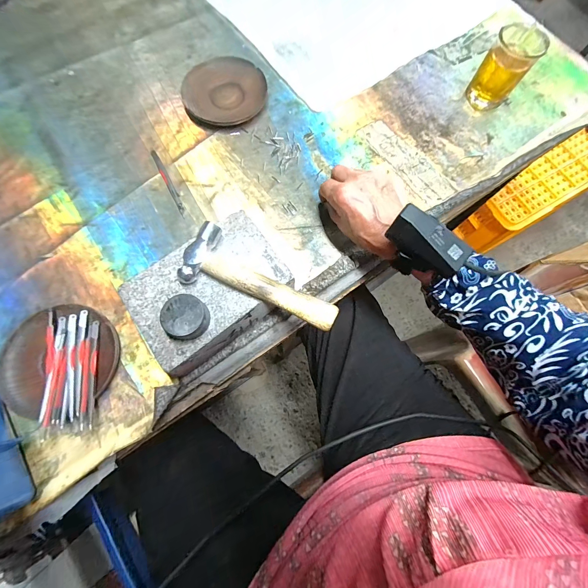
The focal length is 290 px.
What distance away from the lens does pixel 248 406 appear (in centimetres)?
81.6

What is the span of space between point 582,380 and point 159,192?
47.2cm

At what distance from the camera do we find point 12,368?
0.297 metres

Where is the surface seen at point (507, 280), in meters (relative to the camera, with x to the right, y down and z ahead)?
(0.196, -0.012, 0.265)

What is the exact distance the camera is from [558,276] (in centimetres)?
58.1

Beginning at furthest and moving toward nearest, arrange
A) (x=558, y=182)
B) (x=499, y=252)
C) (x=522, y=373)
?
(x=499, y=252) → (x=558, y=182) → (x=522, y=373)

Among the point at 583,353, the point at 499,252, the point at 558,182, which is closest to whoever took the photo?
the point at 583,353

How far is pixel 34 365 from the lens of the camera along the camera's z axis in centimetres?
30.4

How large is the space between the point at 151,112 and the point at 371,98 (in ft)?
1.030

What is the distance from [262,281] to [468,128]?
15.37 inches

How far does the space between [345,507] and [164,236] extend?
34.3 centimetres

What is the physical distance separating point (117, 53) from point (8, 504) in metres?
0.573

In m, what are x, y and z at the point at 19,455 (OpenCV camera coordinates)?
(-0.263, 0.155, 0.277)

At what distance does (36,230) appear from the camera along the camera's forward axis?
356 mm

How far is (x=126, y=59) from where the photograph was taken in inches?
17.04

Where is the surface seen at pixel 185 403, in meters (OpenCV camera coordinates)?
(-0.120, 0.122, 0.321)

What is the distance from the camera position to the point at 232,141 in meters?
0.393

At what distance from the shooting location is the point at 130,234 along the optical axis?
35.2cm

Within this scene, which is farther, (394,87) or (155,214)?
(394,87)

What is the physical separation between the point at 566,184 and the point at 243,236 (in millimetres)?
930

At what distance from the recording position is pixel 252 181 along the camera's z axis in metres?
0.380

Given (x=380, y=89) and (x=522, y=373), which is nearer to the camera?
(x=522, y=373)

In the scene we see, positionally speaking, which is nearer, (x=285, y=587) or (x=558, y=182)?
(x=285, y=587)
